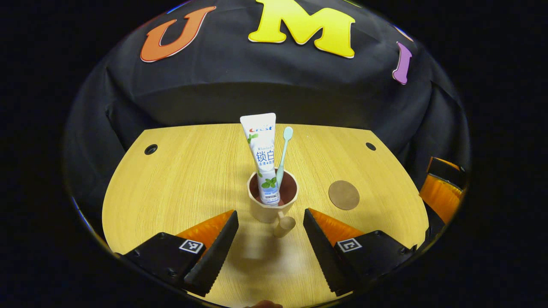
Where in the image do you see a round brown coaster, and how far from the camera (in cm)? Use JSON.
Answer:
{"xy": [343, 194], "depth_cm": 28.6}

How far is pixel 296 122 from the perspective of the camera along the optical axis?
1.660ft

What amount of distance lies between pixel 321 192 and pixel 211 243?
0.265 m

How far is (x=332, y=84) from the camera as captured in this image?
401mm

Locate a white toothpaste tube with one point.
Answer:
(262, 154)

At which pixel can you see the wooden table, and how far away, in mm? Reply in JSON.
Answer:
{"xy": [179, 179], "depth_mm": 273}

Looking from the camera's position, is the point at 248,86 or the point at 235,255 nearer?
the point at 235,255

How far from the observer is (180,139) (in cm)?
38.7

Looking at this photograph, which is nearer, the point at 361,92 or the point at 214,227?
the point at 214,227

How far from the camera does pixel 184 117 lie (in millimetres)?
424

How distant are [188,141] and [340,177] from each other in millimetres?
470

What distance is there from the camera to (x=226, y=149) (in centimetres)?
37.5

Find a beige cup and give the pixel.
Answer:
(270, 205)

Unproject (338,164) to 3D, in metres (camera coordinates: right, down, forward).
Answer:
(0.189, 0.027, 0.365)

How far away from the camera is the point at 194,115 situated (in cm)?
42.8

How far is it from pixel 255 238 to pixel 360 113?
65.3 cm

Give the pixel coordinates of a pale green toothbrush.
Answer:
(284, 149)

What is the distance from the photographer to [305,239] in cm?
20.3

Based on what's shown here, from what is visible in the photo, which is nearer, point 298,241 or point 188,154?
point 298,241

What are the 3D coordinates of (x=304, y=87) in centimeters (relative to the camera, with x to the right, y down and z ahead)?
(10.9, -27.0, 40.8)

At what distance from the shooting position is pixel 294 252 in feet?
0.601

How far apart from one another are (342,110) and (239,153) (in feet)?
1.489
